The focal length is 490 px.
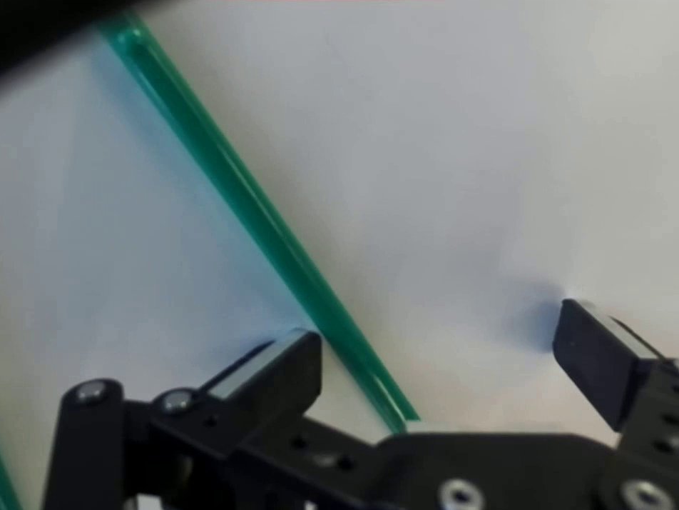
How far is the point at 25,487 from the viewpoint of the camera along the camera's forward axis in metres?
0.13

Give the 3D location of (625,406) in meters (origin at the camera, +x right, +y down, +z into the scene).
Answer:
(0.071, 0.037, 0.123)

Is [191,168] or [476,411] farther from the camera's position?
[476,411]

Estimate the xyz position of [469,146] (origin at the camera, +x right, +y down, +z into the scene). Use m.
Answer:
(0.036, -0.030, 0.138)

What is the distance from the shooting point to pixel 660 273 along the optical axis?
6.45 inches

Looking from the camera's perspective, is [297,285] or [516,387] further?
[516,387]

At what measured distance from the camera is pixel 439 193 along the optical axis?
0.456 feet

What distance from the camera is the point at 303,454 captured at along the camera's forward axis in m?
0.08

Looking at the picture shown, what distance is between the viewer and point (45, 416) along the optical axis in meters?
0.13

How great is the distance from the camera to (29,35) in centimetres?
10.8

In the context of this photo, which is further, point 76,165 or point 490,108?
point 490,108

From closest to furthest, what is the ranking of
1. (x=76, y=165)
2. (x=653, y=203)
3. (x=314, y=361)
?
(x=76, y=165)
(x=314, y=361)
(x=653, y=203)

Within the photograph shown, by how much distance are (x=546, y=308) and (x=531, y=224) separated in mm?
28

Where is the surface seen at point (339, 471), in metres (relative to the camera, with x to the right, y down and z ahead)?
(0.000, 0.035, 0.078)

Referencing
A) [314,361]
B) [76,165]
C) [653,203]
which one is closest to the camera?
[76,165]

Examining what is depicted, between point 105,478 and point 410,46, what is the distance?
11.8 centimetres

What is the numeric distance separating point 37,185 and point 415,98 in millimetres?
97

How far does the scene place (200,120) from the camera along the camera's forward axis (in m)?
0.12

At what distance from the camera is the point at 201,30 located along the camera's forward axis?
115 mm

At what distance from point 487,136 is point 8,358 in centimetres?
14.0

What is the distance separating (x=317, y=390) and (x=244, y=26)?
3.84 inches

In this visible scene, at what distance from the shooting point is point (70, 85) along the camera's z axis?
4.39 inches

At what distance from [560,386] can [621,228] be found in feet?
0.18
